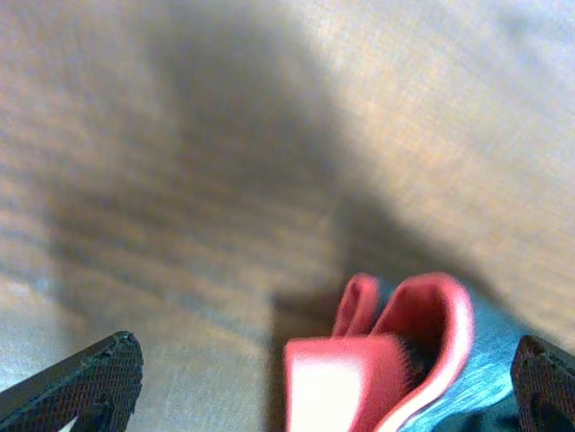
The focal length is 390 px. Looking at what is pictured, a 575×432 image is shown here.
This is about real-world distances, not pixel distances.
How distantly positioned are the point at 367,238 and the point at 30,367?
15.2 cm

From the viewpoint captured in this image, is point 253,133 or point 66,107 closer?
point 66,107

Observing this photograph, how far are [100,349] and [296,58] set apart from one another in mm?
169

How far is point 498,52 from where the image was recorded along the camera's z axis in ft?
0.881

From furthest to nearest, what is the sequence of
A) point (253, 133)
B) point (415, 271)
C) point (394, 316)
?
1. point (415, 271)
2. point (253, 133)
3. point (394, 316)

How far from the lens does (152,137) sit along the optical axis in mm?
174

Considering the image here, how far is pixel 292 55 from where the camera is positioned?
0.206 m

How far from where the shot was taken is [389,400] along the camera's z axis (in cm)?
14.5

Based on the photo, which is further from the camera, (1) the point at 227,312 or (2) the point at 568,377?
(1) the point at 227,312

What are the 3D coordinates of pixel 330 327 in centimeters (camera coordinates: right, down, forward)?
(2.1, 5.4, 18.9)

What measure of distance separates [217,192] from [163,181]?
0.076ft

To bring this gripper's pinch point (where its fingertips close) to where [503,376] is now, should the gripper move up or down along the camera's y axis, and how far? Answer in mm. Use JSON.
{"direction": "down", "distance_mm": 28}

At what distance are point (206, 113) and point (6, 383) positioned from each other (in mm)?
129

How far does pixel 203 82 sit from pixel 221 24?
0.033 m

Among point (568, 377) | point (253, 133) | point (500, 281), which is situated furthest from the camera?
point (500, 281)

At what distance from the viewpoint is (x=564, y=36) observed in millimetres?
304

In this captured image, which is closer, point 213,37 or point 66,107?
point 66,107

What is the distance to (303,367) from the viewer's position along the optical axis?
15.1 centimetres

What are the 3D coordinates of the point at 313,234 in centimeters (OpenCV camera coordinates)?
(1.3, 0.9, 19.4)

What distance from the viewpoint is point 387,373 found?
14.7 centimetres

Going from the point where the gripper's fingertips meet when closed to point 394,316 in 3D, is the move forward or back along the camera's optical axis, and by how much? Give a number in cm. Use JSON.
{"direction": "forward", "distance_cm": 6.8}

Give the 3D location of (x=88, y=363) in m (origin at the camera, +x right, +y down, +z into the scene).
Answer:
(-0.041, 0.030, 0.084)

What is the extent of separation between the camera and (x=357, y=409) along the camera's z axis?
0.147 meters

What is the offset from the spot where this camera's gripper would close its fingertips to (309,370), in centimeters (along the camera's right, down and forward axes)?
(0.1, 2.6, 5.5)

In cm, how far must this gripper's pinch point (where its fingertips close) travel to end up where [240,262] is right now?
9.0

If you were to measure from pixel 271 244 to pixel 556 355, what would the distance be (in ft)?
0.419

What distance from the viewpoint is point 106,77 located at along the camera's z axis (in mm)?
172
